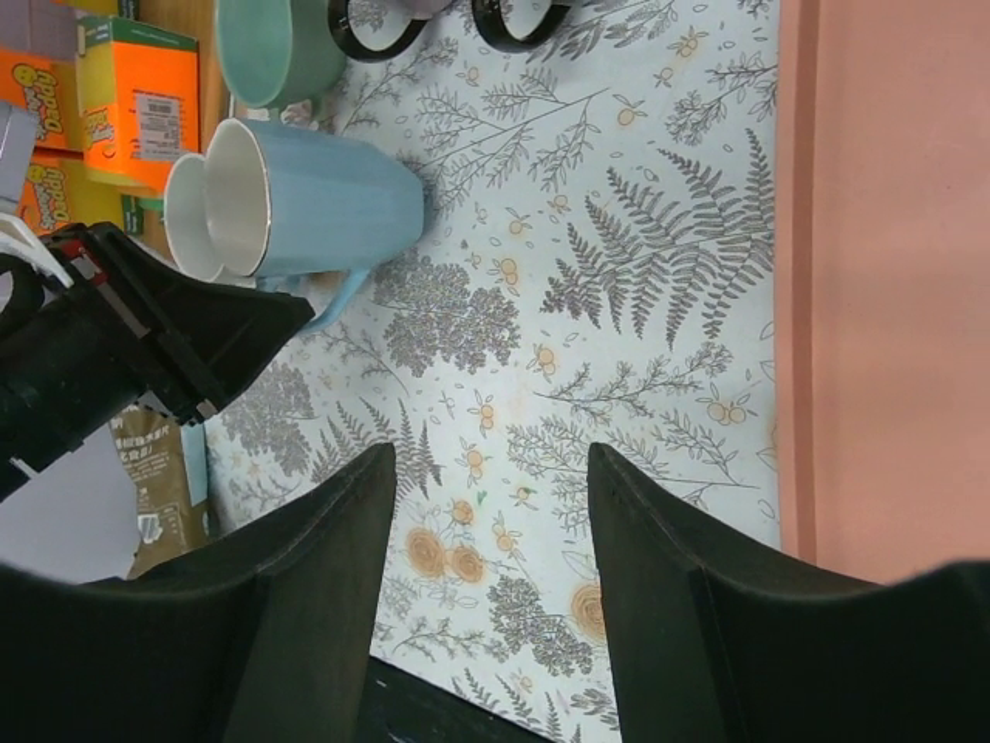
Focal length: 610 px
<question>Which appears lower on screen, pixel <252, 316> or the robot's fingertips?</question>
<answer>the robot's fingertips</answer>
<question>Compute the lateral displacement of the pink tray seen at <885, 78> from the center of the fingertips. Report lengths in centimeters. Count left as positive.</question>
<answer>-15.4</answer>
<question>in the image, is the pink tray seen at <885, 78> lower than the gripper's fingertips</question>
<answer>no</answer>
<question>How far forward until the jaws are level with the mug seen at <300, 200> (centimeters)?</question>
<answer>19.4</answer>
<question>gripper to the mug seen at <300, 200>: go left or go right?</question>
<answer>left</answer>
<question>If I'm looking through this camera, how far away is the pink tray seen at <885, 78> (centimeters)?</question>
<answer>23.6</answer>
